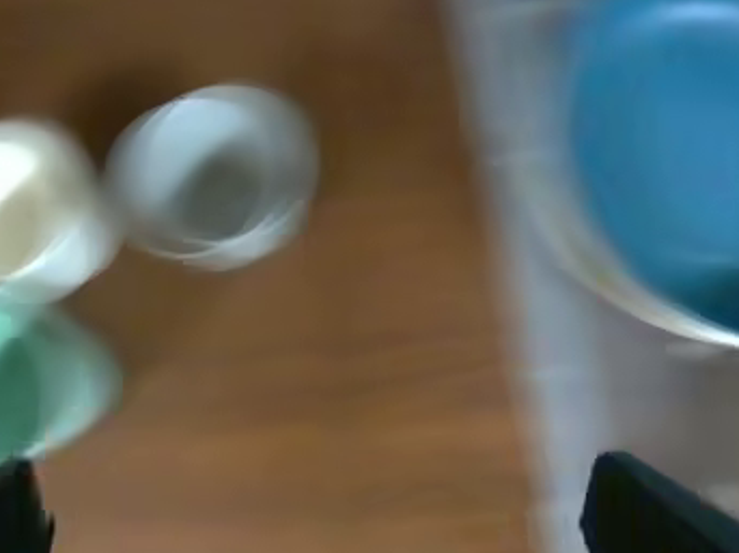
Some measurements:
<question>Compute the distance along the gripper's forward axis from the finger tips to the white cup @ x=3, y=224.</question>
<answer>About 0.278 meters, forward only.</answer>
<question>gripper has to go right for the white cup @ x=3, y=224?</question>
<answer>No.</answer>
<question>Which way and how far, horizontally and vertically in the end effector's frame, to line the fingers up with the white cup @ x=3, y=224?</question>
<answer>It's 0.176 meters left and 0.086 meters down.</answer>
